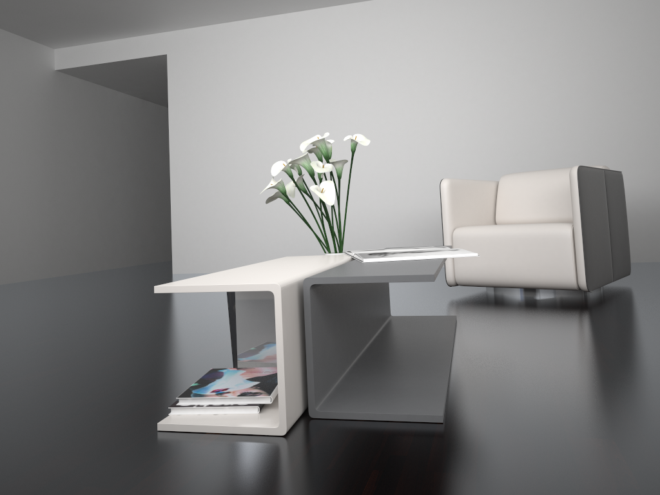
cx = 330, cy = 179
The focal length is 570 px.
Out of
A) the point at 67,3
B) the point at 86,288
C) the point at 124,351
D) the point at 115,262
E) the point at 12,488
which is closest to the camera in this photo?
the point at 12,488

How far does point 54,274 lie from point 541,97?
520 centimetres

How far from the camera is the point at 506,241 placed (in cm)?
294

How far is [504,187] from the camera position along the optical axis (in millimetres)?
3612

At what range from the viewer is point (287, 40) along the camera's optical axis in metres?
5.53

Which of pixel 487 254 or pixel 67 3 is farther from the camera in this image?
pixel 67 3

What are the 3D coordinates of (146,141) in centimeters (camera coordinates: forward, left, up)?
(788, 255, 53)

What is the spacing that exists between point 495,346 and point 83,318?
2138 mm

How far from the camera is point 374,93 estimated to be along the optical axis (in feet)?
17.3

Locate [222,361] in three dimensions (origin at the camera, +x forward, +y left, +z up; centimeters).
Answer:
(186, 35, -60)

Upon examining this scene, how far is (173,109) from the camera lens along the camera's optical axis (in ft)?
19.1

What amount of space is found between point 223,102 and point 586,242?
3.89 m

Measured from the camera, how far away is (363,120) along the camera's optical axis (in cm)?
528

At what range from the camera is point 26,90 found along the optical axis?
5.86 meters

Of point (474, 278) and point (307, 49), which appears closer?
point (474, 278)

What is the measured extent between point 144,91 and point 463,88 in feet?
14.2

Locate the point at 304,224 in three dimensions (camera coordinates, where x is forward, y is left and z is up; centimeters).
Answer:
(537, 24, -43)

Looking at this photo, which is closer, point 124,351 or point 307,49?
point 124,351

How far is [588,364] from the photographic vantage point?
1619 mm

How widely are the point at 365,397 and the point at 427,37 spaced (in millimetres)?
4288

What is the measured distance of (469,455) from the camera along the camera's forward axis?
41.1 inches

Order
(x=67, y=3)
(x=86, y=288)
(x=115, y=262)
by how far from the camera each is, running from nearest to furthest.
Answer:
(x=86, y=288), (x=67, y=3), (x=115, y=262)

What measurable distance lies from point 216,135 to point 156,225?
112 inches
